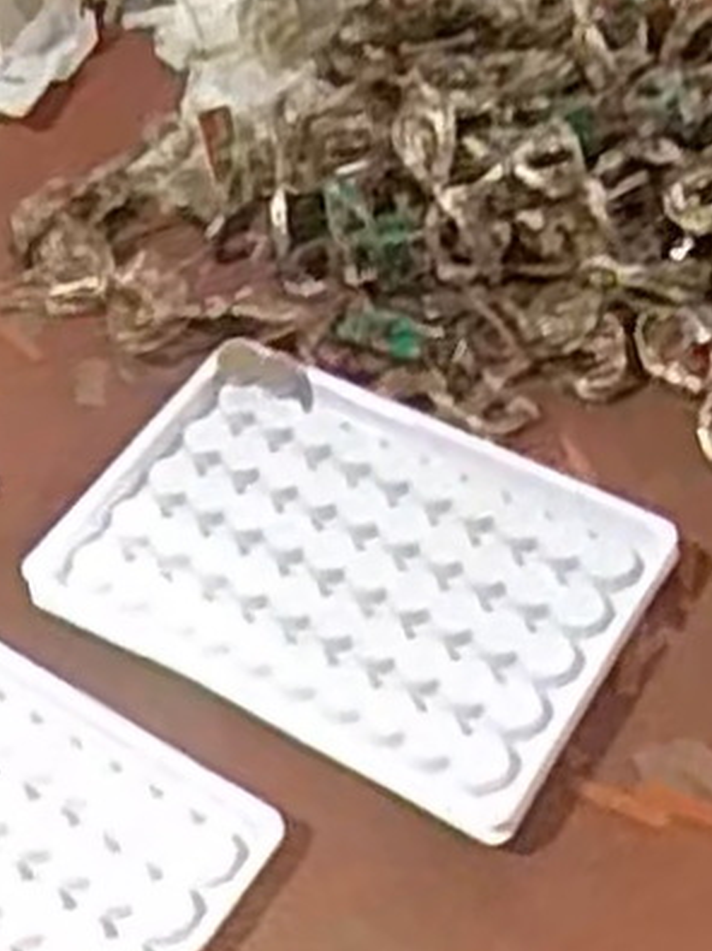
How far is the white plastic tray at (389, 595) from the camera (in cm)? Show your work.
Edge pixels: (127, 445), (596, 696)
Real size: about 12.9 cm
Apparent size = sqrt((596 - 127)^2 + (696 - 445)^2) = 532 px
Focal length: about 1660 px
Distance = focal length * real size / apparent size = 1660 * 12.9 / 532 = 40.3 cm
